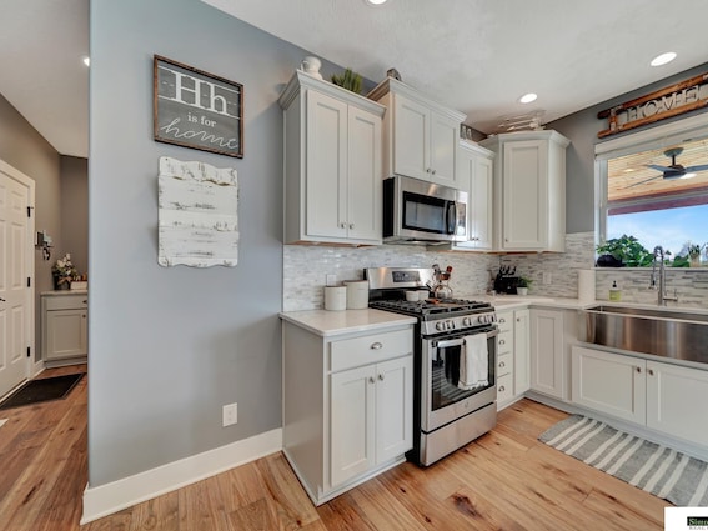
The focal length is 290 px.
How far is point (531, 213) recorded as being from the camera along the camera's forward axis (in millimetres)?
2970

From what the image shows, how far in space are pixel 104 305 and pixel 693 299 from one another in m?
4.14

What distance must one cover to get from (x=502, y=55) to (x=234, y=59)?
1.95m

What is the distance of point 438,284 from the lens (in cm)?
264

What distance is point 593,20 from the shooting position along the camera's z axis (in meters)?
1.89

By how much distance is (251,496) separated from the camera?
1.63 meters

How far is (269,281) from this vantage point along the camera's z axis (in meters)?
2.02

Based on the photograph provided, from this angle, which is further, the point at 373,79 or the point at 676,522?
the point at 373,79

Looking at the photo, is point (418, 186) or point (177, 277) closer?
point (177, 277)

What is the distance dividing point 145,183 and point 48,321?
3441 mm

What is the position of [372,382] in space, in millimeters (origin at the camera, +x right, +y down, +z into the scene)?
(110, 672, 1680)

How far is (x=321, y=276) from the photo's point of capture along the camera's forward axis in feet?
7.36

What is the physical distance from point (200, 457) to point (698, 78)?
4.58 m

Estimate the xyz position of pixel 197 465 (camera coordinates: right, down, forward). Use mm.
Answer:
(-925, 1190, 1760)

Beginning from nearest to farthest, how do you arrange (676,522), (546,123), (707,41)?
(676,522) → (707,41) → (546,123)

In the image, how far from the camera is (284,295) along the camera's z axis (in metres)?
2.08

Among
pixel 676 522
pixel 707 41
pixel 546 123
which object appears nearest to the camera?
pixel 676 522

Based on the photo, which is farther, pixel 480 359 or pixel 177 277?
pixel 480 359

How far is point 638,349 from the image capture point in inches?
83.5

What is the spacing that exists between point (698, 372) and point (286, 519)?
106 inches

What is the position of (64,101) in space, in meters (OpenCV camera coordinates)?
(-2.74, -1.55, 2.82)

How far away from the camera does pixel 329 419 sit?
5.05 feet

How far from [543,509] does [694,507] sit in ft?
2.47
